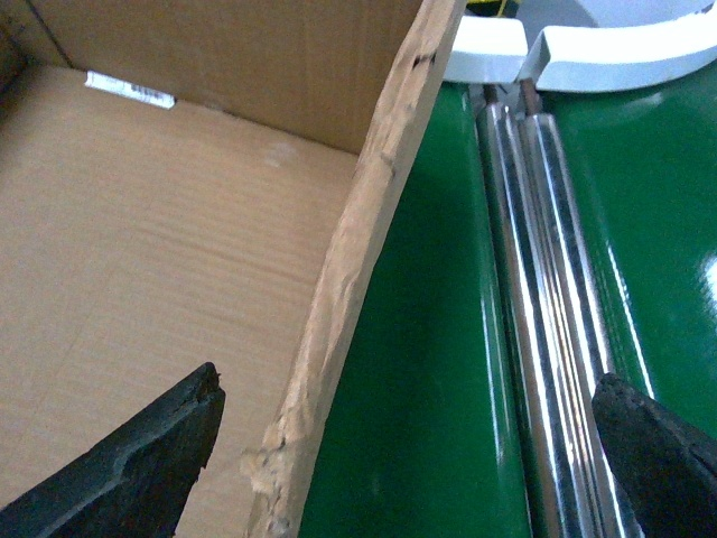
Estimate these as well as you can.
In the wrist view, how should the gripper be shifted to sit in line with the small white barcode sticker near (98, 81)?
21.6 centimetres to the left and 3.1 centimetres up

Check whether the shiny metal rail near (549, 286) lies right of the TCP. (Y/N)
Y

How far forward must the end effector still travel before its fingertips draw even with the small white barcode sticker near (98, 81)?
Around 28.8 centimetres

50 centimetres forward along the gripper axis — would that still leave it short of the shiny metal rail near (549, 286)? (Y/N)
N

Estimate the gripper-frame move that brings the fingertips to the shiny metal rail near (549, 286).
12.0 centimetres to the right, 9.5 centimetres down and 19.9 centimetres forward

